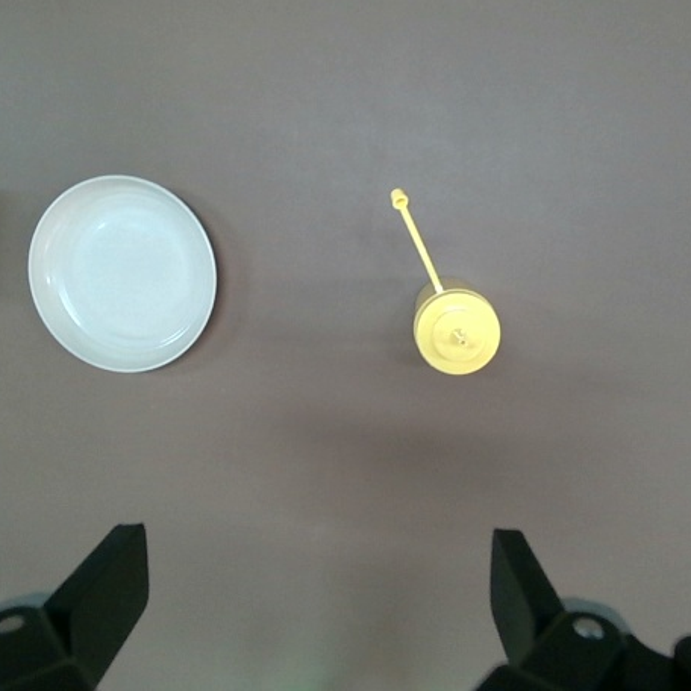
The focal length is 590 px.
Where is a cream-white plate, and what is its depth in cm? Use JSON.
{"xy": [121, 255], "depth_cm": 60.6}
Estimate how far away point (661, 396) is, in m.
0.586
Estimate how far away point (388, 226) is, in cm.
58.4
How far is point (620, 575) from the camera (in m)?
0.618
